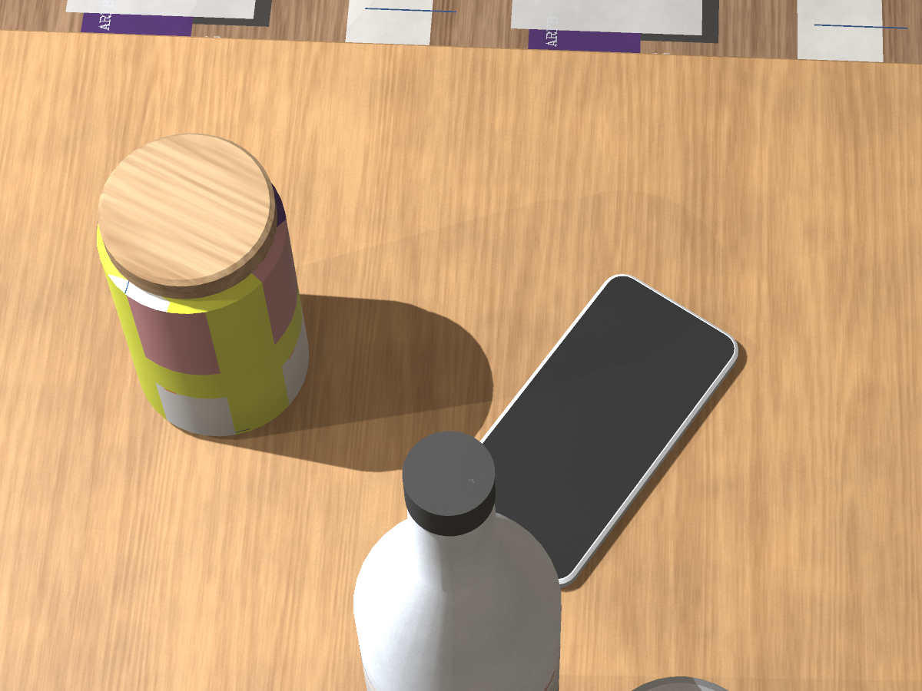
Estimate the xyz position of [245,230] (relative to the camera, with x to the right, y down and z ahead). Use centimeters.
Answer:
(-8.9, -4.7, 100.3)

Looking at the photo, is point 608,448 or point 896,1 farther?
point 896,1

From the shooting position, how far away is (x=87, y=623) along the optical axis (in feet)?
3.552

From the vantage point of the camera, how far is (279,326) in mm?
1059

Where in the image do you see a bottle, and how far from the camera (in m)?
(457, 585), 0.828 m

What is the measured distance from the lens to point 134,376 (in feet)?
3.734

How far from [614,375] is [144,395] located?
0.720 ft

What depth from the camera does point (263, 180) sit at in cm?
101.4

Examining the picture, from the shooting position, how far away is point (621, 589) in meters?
1.084

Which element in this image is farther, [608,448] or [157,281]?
[608,448]

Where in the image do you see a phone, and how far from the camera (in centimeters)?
(603,417), 111.4 centimeters

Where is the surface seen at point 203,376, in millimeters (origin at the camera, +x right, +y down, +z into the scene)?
(-112, 14, 1061)

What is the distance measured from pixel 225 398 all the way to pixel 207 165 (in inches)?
4.64

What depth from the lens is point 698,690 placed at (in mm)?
934

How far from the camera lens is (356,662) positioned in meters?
1.071

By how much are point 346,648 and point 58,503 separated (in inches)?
5.95

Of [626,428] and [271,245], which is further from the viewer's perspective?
[626,428]

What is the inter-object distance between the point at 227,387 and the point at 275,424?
0.190ft

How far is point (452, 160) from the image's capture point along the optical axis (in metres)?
1.188
